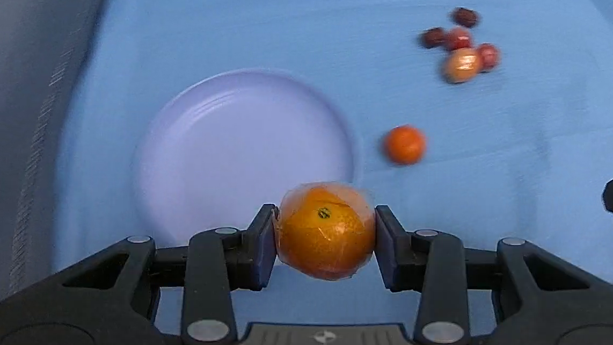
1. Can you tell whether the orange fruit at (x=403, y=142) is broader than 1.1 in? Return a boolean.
true
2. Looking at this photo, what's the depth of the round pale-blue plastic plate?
14.6 in or so.
